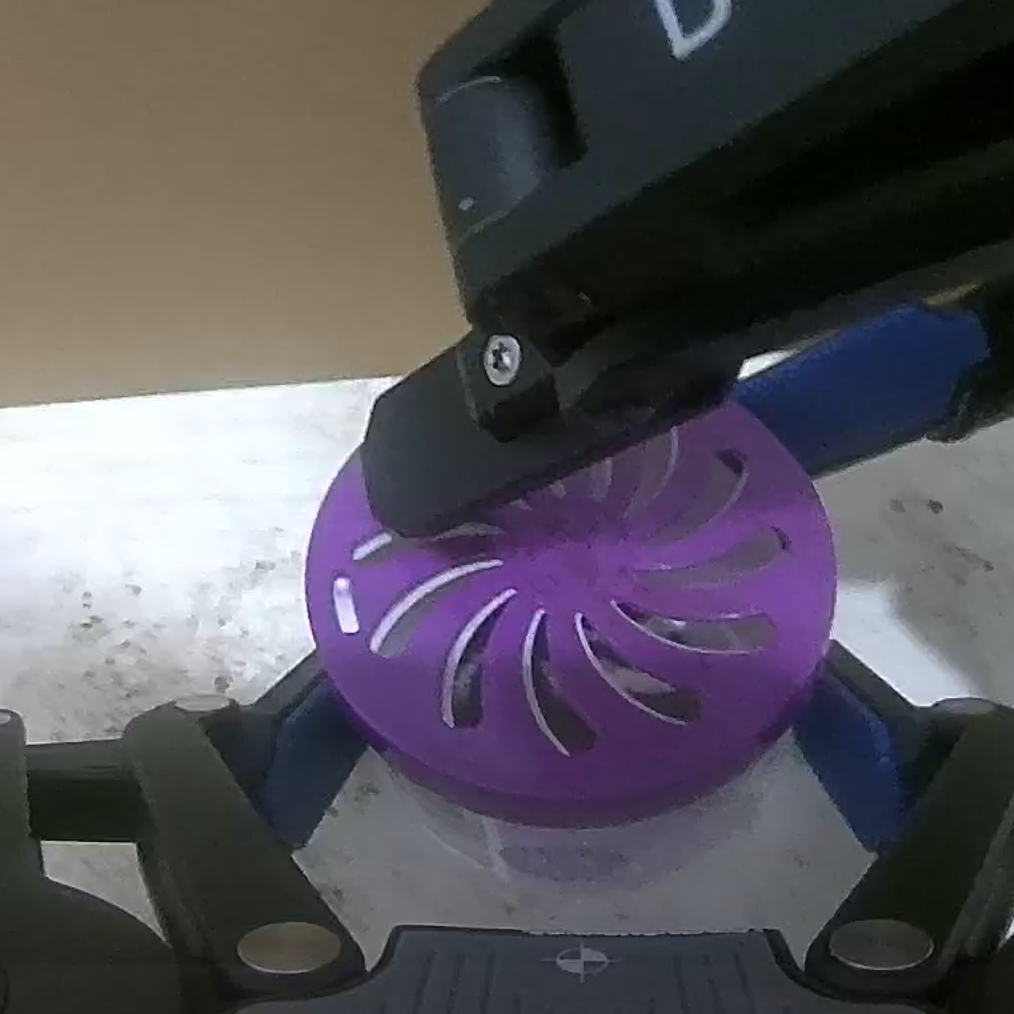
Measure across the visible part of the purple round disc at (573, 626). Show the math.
Real size ~ 5.9 cm
Opposite edges: (322, 661), (834, 591)
Size in the image = sqrt((834 - 322)**2 + (661 - 591)**2) = 517 px
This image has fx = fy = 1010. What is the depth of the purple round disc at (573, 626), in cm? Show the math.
Distance = focal length * real size / size in the image = 1010 * 5.9 / 517 = 11.5 cm
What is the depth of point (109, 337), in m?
0.162
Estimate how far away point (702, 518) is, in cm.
11.5
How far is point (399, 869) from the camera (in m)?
0.126
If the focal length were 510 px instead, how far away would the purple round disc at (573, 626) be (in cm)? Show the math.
Distance = focal length * real size / size in the image = 510 * 5.9 / 517 = 5.8 cm
